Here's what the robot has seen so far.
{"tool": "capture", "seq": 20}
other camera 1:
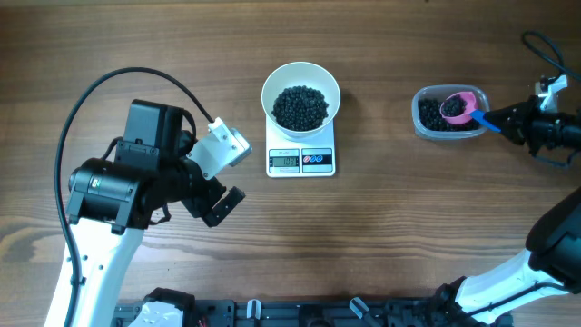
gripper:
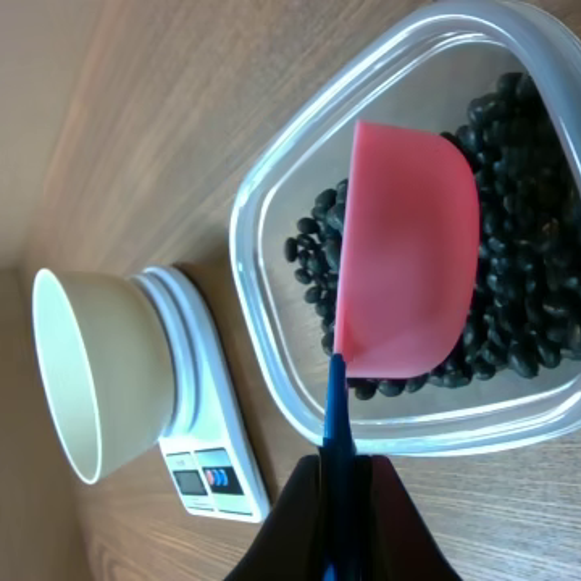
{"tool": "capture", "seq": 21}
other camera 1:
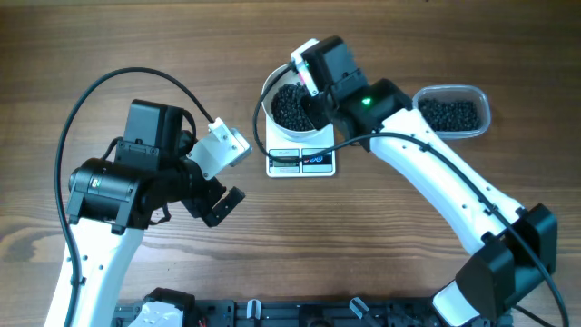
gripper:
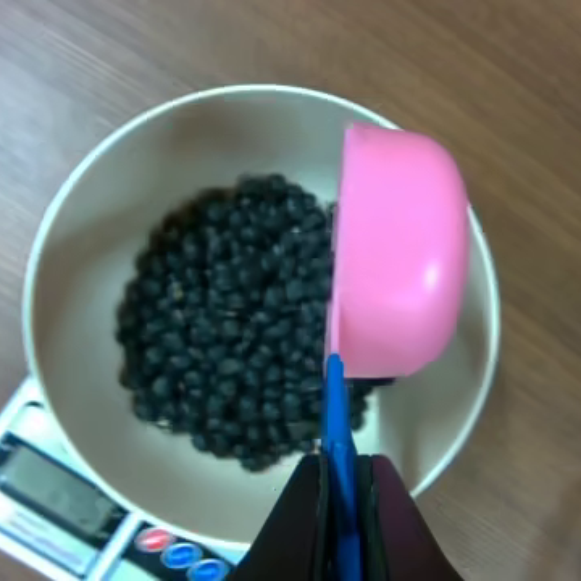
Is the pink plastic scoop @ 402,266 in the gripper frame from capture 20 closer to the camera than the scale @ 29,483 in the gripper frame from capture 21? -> yes
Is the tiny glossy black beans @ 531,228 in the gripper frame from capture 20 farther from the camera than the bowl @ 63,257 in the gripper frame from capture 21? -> no
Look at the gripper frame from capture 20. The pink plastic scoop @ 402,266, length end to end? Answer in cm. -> about 6.6 cm
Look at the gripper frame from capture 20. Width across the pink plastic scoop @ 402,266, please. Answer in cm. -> about 3.5 cm
